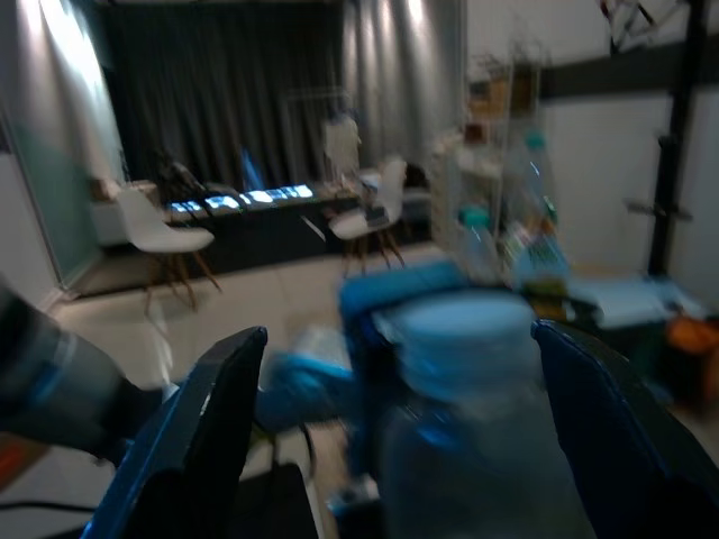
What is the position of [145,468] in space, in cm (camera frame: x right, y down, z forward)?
(-3.0, 2.9, 6.5)

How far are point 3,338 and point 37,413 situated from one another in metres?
0.047

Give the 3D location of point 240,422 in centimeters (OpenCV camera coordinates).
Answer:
(-2.3, 3.1, 8.8)

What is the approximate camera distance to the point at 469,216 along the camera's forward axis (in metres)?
0.542

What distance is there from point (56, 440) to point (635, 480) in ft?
1.008

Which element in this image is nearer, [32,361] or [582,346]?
[582,346]

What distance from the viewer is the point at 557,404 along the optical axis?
9.0 cm

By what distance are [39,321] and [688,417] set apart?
1.892 ft

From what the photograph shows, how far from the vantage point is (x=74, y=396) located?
0.870ft

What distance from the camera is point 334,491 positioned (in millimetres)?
435

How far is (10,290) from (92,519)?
0.820 ft

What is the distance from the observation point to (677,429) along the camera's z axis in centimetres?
6.8

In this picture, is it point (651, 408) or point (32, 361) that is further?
point (32, 361)

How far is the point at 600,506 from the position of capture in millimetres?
75

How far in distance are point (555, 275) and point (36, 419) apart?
1.550 feet

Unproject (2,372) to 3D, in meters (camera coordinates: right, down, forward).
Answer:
(-0.189, 0.057, 0.241)

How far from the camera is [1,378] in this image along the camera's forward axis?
0.789ft

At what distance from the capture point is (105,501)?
6.3 centimetres

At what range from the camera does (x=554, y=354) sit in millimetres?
97

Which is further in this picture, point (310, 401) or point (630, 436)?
point (310, 401)
